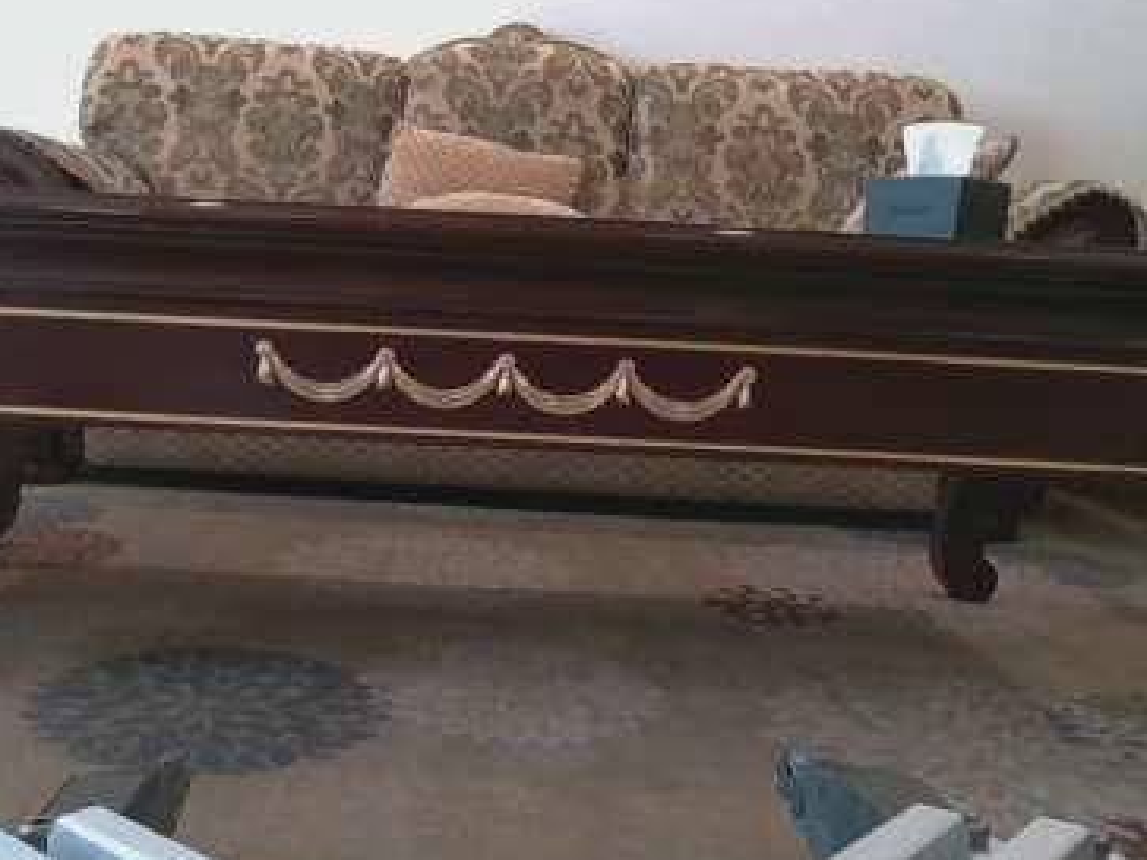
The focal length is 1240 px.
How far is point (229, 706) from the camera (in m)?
1.29
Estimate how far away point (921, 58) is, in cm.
306.1
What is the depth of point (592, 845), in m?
1.02
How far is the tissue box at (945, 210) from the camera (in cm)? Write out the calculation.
Actual size ≈ 15.2 cm
Edges: (867, 210), (1006, 210)
Size in the image = 1006 - 867 = 139 px
Distance = focal length × actual size / size in the image = 1240 × 15.2 / 139 = 135.6 cm
